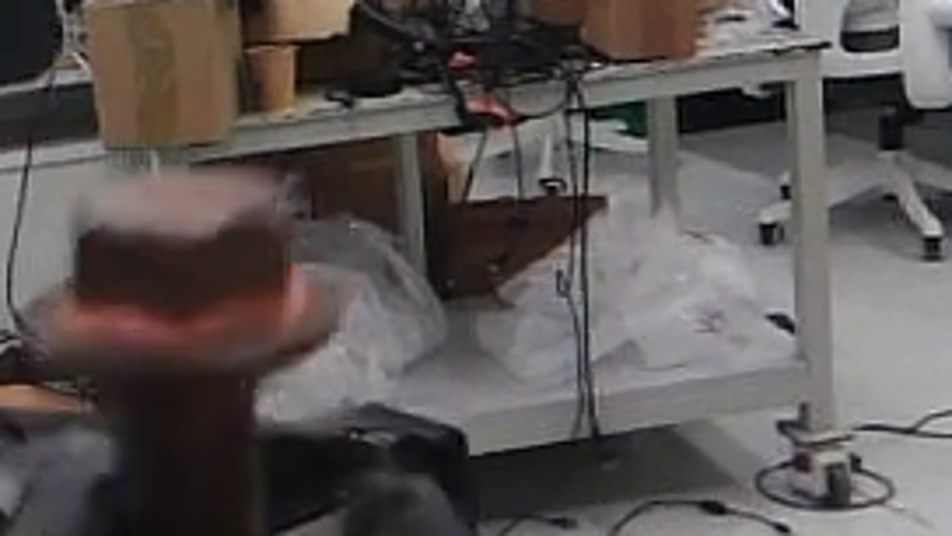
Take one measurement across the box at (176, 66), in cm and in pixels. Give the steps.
Physical span: about 19.8 cm
Opposite edges: (94, 72), (241, 62)
Span in the image = sqrt((241 - 94)^2 + (72 - 62)^2) = 147 px
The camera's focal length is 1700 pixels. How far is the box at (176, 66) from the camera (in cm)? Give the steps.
Distance = focal length * physical span / span in the image = 1700 * 19.8 / 147 = 229.0 cm
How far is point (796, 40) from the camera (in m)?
2.505
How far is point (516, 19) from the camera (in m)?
2.576
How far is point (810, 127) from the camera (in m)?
2.539
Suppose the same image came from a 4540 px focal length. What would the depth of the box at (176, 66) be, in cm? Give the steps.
Distance = focal length * physical span / span in the image = 4540 * 19.8 / 147 = 611.5 cm
